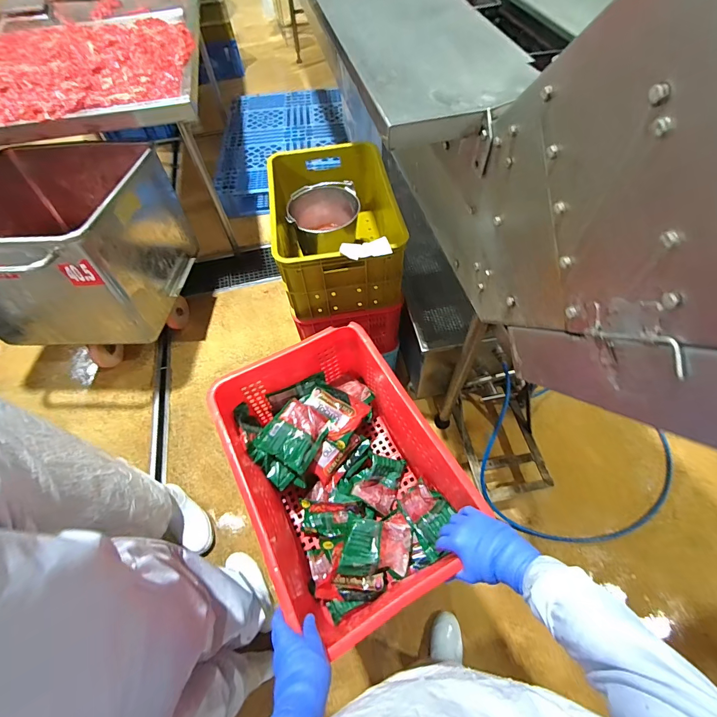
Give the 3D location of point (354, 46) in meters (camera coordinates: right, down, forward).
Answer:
(-0.007, -0.620, 0.721)

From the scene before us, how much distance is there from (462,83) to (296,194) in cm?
64.9

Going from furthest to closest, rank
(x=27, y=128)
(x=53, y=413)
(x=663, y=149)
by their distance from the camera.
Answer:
(x=53, y=413) > (x=27, y=128) > (x=663, y=149)

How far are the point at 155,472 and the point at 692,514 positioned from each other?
194.7 centimetres

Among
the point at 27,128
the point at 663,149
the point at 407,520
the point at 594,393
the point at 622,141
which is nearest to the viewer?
the point at 663,149

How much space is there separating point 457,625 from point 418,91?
1.363 metres

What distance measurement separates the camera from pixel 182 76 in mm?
1376

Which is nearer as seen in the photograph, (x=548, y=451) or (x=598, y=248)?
(x=598, y=248)

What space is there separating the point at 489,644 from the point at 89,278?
1.672m

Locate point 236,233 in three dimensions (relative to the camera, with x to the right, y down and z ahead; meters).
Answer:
(-0.721, -0.742, 2.143)

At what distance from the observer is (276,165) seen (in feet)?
3.899

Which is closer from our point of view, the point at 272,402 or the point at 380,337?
the point at 272,402

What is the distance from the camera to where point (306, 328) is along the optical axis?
1154mm

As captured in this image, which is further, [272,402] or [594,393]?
[272,402]

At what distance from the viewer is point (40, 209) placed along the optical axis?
1.480 metres

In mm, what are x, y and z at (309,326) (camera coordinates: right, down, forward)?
(-155, -101, 1146)

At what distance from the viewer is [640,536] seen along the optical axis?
121.0 cm

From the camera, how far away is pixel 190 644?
0.540 m

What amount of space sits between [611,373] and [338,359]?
569 millimetres

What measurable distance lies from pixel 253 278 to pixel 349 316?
1.051m

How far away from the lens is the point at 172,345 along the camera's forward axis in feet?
5.411

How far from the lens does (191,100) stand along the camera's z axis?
130.7 cm

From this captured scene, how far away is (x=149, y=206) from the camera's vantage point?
4.607 ft
